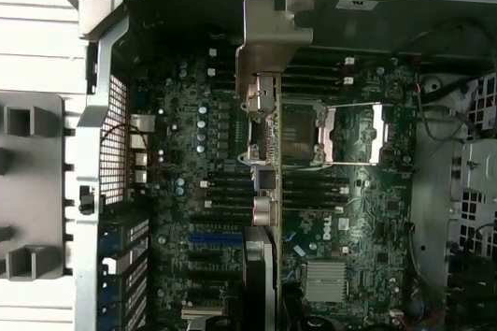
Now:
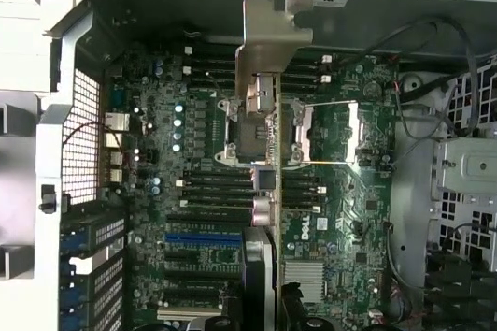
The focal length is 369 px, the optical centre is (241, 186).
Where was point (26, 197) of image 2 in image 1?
[49, 198]
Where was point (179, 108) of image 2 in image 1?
[203, 110]
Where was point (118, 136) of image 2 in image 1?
[145, 137]
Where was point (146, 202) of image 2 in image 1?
[169, 203]
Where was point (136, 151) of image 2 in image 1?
[161, 152]
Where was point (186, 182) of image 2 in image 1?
[210, 183]
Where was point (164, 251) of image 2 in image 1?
[188, 251]
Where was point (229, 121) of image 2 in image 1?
[252, 122]
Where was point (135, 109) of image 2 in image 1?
[160, 111]
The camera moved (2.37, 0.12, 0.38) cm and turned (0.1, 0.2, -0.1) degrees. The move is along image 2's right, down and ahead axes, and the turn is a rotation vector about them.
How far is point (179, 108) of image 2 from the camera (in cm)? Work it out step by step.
Match in image 1: (203, 110)
Lens distortion: small
Corrected for the turn = (203, 110) rotated by (-0.1, -0.2, 0.1) degrees = (202, 111)
Disparity in x = 202 - 179 = 23 px
Pixels from centre = 202 - 241 = -39 px
Depth = (focal length * move right - pixels from centre * move ahead) / disparity = (369 * 2.37 - (-39) * 0.38) / 23 = (874.53 - (-14.82)) / 23 = 889.35 / 23 = 38.7 cm
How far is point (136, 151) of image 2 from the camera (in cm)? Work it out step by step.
Match in image 1: (161, 152)
Lens distortion: small
Corrected for the turn = (161, 152) rotated by (-0.1, -0.2, 0.1) degrees = (160, 152)
Disparity in x = 160 - 136 = 24 px
Pixels from centre = 160 - 241 = -81 px
Depth = (focal length * move right - pixels from centre * move ahead) / disparity = (369 * 2.37 - (-81) * 0.38) / 24 = (874.53 - (-30.78)) / 24 = 905.31 / 24 = 37.7 cm
